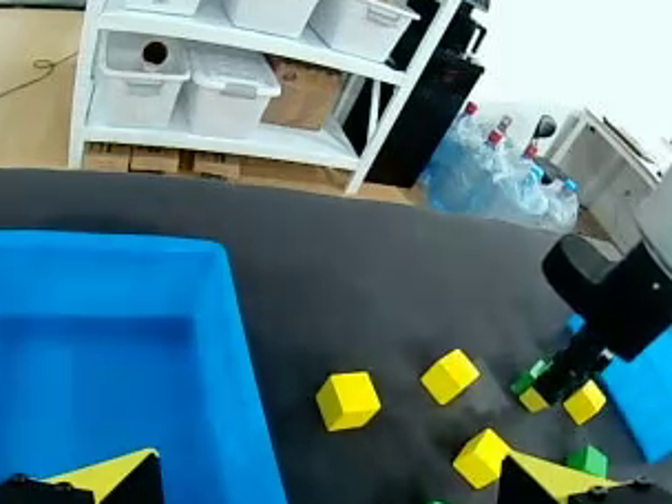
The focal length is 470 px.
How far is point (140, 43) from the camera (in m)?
1.225
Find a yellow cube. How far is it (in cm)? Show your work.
Position in the image: (348, 401)
Endpoints: (322, 408), (374, 391)
Size in the image = √((374 − 322)² + (408 − 391)²) = 55 px
Actual size ≈ 3.8 cm
Distance = focal length × actual size ÷ size in the image = 470 × 3.8 ÷ 55 = 32.5 cm
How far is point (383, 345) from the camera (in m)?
0.393
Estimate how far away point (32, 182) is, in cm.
35.0
